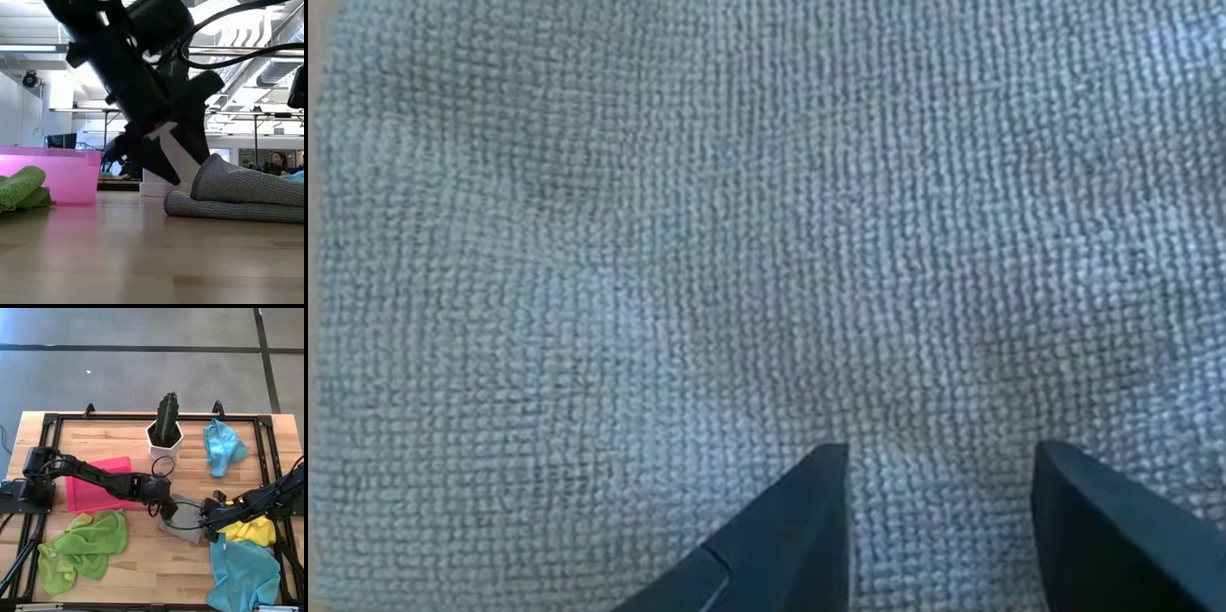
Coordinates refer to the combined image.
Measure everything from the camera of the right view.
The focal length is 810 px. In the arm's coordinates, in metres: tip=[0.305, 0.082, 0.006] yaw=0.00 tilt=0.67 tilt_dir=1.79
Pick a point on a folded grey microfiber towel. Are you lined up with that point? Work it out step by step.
Folded grey microfiber towel: at (860, 264)
Spot straight below the gripper: (950, 483)
Error right in the image ~ -0.013 m
Error up in the image ~ 0.034 m
Image right, in the arm's axes = (cos(yaw), sin(yaw)) = (cos(0.00), sin(0.00)) = (1.000, 0.000)
Image up, in the arm's axes = (-sin(yaw), cos(yaw)) = (0.000, 1.000)
Move = error right * image right + error up * image up = -0.013 * (1.000, 0.000) + 0.034 * (0.000, 1.000) = (-0.013, 0.034) m
Goal = tip + move = (0.305, 0.082) + (-0.013, 0.034) = (0.292, 0.116) m
Distance to move = sqrt((-0.013)**2 + 0.034**2) = 0.036 m
Lined up (within 0.02 m)? 0.036 >= 0.02, so no
